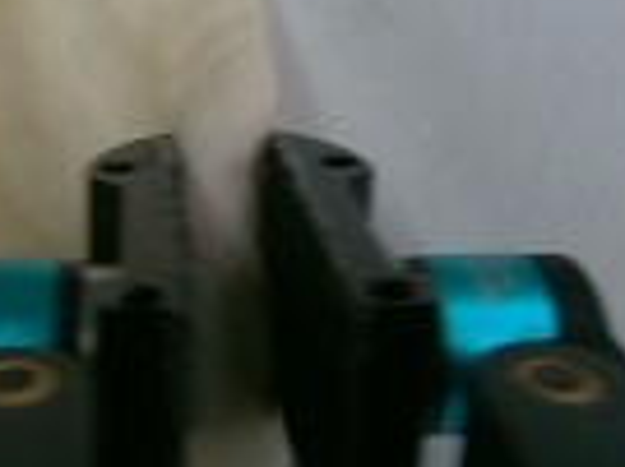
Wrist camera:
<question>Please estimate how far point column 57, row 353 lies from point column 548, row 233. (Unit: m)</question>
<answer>roughly 0.062 m</answer>
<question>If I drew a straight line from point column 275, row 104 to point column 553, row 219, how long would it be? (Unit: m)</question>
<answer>roughly 0.033 m</answer>
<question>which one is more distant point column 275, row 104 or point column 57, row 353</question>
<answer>point column 275, row 104</answer>
